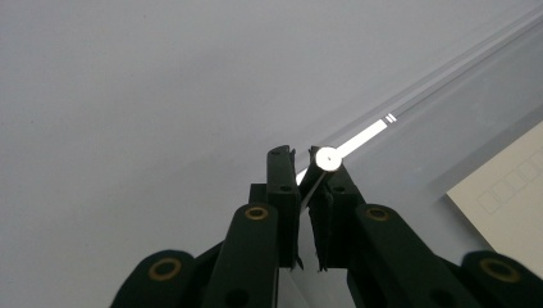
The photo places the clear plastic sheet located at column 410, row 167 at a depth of fourteen centimetres.
